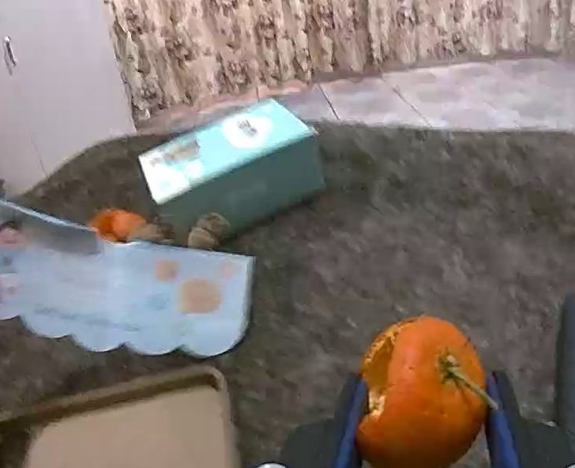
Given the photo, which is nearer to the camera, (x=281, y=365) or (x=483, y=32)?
(x=281, y=365)

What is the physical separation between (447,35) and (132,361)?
7.905ft

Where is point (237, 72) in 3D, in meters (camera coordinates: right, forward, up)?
(-0.268, 2.244, 0.760)

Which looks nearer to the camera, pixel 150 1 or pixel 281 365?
pixel 281 365

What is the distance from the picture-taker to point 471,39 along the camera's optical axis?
2236 mm

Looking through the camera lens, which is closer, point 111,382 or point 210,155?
point 111,382

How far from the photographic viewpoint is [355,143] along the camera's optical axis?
14.21 inches

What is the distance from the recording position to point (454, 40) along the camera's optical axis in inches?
88.36

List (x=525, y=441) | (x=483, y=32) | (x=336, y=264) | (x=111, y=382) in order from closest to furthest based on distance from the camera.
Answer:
(x=525, y=441) < (x=111, y=382) < (x=336, y=264) < (x=483, y=32)

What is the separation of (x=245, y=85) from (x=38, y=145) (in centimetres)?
103.4

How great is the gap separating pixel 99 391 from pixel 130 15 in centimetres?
220.1

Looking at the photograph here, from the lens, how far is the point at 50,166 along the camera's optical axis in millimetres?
1737

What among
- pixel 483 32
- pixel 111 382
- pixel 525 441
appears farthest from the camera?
pixel 483 32

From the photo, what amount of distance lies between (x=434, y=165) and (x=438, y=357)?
0.794ft

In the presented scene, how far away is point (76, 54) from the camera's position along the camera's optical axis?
1552 mm

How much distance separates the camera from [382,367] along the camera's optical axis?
103 millimetres

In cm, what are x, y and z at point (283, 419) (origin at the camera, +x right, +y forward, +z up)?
(-0.5, 19.5, -7.6)

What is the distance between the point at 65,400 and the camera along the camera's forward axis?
221 millimetres

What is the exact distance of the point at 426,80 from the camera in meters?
2.15

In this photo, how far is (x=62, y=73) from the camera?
157.5 cm

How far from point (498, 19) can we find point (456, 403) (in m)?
2.58

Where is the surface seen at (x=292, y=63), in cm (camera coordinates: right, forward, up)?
(-0.6, 224.1, 80.7)

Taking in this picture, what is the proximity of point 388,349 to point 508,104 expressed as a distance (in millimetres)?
1946
